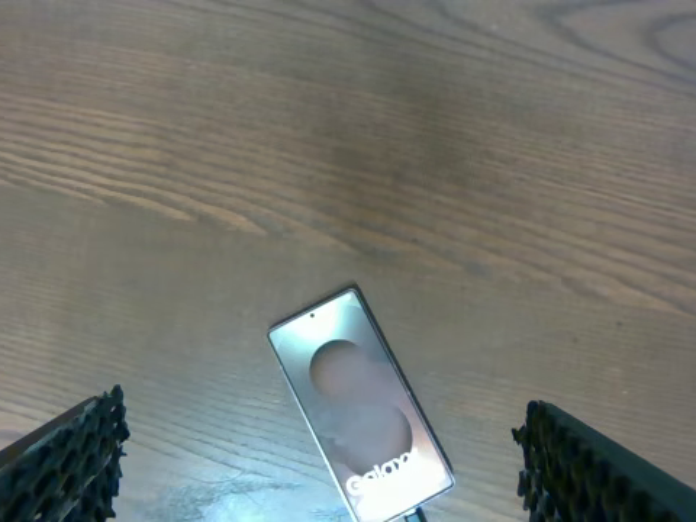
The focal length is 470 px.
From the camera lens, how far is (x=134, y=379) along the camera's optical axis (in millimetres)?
357

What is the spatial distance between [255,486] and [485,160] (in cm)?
31.7

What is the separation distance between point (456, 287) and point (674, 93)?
0.266 metres

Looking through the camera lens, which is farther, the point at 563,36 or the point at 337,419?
the point at 563,36

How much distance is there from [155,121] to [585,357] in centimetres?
40.2

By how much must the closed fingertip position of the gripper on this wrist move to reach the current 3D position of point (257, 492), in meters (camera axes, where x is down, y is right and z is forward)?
(0.138, -0.063, 0.251)

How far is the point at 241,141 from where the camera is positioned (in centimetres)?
39.7

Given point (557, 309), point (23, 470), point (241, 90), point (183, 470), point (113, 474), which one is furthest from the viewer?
point (241, 90)

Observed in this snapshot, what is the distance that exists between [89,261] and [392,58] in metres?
0.309

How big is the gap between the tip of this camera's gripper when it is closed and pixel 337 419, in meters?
0.272

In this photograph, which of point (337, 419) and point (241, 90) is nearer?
point (337, 419)

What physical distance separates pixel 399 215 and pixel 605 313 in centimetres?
18.2

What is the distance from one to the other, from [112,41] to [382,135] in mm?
255

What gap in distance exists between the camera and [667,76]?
42.3cm

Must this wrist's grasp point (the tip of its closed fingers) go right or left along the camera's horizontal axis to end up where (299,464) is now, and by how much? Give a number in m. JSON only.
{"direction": "left", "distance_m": 0.033}

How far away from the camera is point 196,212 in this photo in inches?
15.10

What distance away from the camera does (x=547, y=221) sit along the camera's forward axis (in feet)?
1.290

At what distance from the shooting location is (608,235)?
15.48 inches

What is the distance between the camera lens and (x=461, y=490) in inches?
13.85

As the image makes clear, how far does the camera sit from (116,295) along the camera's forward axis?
14.50 inches

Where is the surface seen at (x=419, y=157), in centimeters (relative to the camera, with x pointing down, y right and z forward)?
(-8.7, 6.0, 40.0)

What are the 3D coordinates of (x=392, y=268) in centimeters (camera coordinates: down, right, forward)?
(0.6, 3.5, 38.1)

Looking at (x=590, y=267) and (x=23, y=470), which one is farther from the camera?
(x=590, y=267)

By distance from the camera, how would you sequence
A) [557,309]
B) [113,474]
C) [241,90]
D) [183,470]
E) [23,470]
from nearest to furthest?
[23,470] < [113,474] < [183,470] < [557,309] < [241,90]

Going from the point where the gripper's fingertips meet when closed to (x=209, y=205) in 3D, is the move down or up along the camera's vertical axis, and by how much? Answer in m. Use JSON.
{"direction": "up", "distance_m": 0.080}

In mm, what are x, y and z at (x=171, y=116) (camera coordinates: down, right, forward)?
(-124, -152, 399)

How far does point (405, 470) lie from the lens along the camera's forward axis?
348 millimetres
